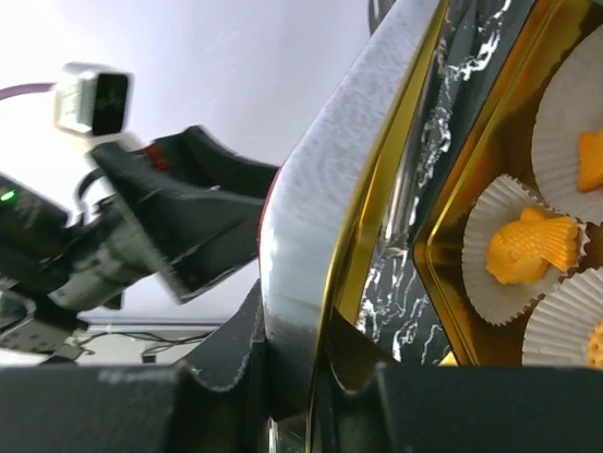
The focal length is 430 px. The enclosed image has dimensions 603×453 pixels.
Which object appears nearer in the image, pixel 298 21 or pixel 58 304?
pixel 58 304

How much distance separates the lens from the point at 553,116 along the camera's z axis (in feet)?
0.712

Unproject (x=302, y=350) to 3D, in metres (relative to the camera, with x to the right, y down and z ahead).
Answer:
(0.000, 0.025, 0.087)

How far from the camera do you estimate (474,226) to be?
269mm

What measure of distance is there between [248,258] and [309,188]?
0.165 meters

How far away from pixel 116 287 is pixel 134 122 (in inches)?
15.25

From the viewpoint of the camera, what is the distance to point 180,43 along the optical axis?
0.560m

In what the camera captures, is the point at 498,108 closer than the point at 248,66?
Yes

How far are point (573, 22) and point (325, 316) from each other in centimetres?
19.5

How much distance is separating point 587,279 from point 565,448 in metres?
0.191

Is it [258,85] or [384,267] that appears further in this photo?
[258,85]

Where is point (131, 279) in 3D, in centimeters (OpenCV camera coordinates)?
(-12.2, 3.8, 30.2)

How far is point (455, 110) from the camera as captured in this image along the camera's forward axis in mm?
343

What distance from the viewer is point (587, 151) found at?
0.202 metres

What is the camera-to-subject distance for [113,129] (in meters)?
0.289

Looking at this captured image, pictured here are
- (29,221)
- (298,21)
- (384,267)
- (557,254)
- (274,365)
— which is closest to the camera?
(274,365)

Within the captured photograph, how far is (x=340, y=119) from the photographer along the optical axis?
0.095m

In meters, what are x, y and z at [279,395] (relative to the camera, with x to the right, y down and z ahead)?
(-0.005, 0.037, 0.092)

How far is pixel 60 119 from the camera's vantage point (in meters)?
0.261

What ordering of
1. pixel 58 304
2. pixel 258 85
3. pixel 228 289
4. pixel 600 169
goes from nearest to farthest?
pixel 600 169, pixel 58 304, pixel 258 85, pixel 228 289

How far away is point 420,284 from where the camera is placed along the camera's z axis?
38.2 centimetres

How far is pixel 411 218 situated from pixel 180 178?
21.6cm
